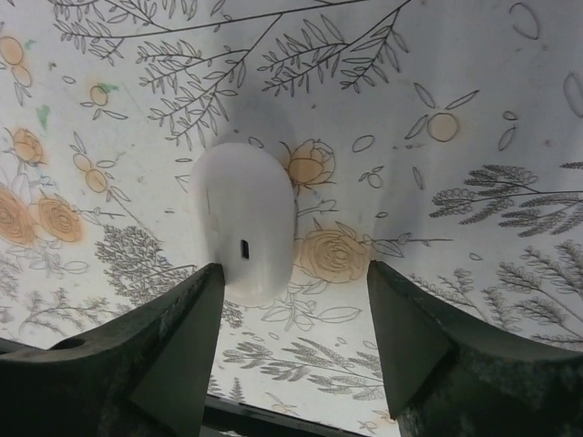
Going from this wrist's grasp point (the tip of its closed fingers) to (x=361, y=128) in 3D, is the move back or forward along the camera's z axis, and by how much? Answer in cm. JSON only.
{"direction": "back", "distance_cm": 1.9}

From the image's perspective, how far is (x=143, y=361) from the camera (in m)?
0.07

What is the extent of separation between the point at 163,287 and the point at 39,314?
120mm

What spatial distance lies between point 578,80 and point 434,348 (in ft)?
0.28

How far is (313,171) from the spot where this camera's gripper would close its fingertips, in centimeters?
3.8

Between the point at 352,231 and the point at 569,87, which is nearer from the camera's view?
the point at 569,87

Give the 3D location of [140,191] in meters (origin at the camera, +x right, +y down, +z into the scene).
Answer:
(-0.067, -0.012, 0.177)

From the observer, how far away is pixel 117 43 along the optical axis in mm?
145

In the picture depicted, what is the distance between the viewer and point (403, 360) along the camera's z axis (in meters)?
0.10

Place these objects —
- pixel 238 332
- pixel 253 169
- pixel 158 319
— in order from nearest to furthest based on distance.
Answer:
pixel 158 319
pixel 253 169
pixel 238 332

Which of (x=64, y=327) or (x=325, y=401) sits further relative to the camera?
(x=64, y=327)

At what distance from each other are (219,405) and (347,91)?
0.21 metres

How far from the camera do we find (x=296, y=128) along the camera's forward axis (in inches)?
5.44

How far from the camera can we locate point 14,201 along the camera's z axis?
21.2 centimetres

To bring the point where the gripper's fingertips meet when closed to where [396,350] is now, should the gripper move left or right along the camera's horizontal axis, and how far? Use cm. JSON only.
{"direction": "right", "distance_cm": 2.7}

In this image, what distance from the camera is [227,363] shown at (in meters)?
0.22

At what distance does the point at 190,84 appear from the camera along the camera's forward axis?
0.14 m

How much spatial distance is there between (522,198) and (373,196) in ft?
0.16

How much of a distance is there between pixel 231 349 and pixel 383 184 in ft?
0.42

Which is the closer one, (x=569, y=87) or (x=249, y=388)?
(x=569, y=87)

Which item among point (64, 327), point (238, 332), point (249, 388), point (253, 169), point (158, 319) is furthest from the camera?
point (64, 327)

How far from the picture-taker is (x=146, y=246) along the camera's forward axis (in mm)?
194

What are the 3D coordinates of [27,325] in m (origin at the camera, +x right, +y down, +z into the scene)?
(-0.184, 0.075, 0.275)

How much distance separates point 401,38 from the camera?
11.4 centimetres

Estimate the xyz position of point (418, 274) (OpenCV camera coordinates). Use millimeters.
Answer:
(49, 21, 150)

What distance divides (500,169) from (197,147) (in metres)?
0.11

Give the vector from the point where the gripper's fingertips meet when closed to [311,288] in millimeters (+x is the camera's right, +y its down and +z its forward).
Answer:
(7, 10, 22)
